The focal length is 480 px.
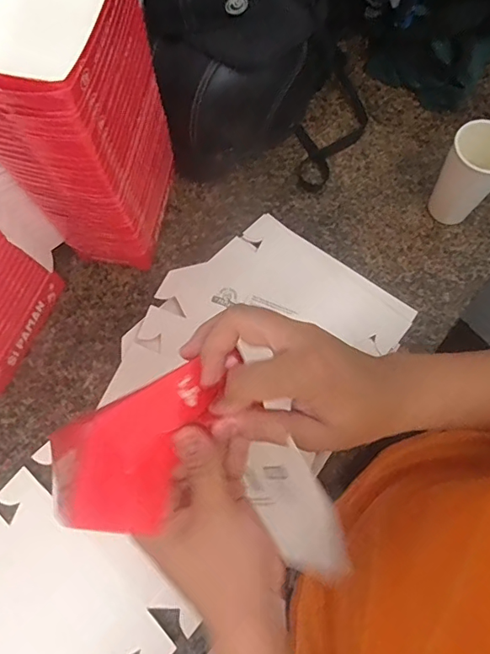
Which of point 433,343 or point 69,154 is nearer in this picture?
point 69,154

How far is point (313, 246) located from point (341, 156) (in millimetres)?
180

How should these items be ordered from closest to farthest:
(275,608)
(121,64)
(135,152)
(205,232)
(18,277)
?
(275,608) < (121,64) < (135,152) < (18,277) < (205,232)

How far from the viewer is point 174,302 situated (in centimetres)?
69.2

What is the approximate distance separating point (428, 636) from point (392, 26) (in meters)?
0.826

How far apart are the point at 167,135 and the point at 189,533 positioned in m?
0.545

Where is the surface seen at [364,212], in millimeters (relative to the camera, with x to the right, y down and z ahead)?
(194, -187, 752)

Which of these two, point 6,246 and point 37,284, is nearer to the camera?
point 6,246

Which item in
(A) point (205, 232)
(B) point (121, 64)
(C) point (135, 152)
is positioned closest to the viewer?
(B) point (121, 64)

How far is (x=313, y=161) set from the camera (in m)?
0.777

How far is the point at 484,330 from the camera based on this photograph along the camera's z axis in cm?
95.8

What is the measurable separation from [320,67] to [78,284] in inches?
20.23

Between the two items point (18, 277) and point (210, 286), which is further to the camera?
point (210, 286)

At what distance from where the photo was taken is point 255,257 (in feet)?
2.370

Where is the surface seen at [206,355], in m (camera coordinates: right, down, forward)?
(-0.025, 0.017, 0.322)

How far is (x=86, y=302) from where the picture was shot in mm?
725

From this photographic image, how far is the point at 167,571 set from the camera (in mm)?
316

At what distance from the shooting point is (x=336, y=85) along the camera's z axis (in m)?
0.788

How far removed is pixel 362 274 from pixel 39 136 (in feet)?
1.555

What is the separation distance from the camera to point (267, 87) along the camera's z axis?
0.618 meters

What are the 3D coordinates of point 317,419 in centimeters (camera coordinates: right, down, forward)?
(4.8, 5.9, 31.6)

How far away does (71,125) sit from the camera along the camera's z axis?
39.9 cm

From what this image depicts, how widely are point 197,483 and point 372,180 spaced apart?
2.022 feet
